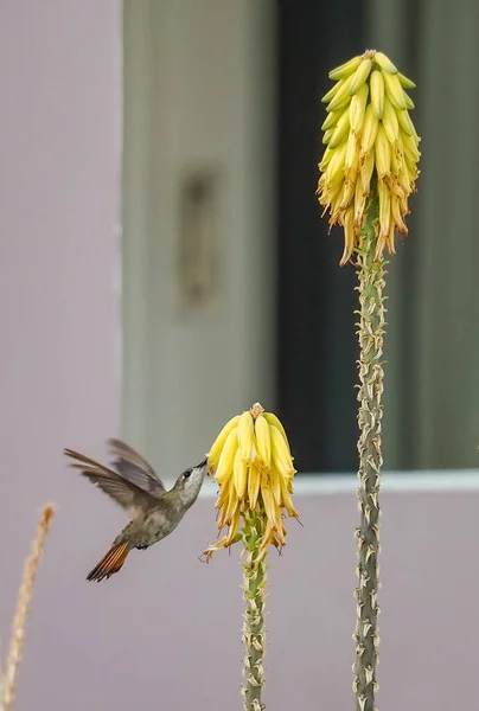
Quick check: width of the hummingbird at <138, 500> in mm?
69 millimeters
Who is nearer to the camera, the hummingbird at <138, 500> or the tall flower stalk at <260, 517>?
The tall flower stalk
